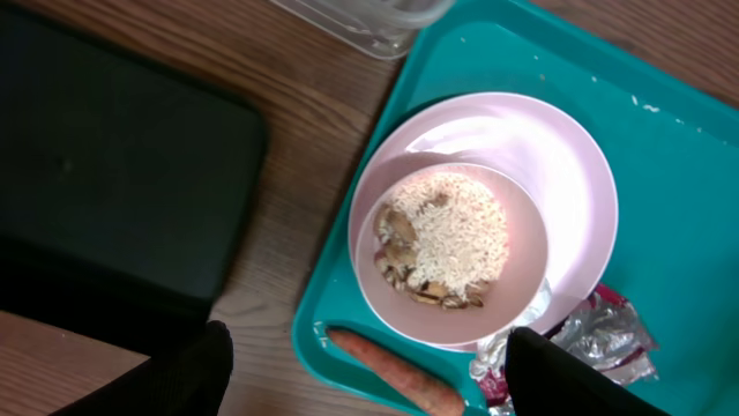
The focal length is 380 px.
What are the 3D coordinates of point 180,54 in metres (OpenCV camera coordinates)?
(-0.126, -0.102, 0.247)

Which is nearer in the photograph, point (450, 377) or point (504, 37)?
point (504, 37)

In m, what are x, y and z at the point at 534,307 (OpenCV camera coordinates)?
(0.114, 0.069, 0.260)

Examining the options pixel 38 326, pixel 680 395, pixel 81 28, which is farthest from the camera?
pixel 680 395

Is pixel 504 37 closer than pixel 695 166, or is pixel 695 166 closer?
pixel 504 37

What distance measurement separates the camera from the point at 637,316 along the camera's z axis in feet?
0.89

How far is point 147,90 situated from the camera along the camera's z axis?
0.25m

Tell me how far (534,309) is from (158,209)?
27.4cm

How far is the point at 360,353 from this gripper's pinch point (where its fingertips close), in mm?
205

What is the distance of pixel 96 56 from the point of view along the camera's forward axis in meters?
0.24

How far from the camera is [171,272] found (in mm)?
279

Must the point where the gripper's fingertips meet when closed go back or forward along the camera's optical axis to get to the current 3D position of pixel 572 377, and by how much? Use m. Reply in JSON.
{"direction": "back", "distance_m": 0.028}

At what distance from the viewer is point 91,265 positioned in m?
0.28

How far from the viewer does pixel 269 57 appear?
249mm

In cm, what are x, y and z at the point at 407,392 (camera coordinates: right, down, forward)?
(2.8, 14.0, 28.5)

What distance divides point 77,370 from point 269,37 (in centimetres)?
30.2

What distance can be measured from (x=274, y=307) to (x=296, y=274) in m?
0.03

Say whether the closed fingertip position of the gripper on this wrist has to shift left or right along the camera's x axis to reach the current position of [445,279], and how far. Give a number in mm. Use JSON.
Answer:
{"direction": "right", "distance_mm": 51}

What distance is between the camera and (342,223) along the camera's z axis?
263 mm

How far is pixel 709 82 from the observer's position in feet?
0.86

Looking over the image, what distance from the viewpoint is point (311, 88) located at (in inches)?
10.02

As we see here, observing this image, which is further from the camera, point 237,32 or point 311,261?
point 311,261

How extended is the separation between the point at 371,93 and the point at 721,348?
357 millimetres

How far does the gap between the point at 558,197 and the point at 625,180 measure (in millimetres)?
54

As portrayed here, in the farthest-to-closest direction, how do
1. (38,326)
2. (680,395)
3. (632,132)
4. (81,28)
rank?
(680,395)
(38,326)
(632,132)
(81,28)

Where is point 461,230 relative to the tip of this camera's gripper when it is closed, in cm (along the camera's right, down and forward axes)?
(6.2, -1.9, 15.9)

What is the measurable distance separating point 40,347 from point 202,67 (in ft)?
0.84
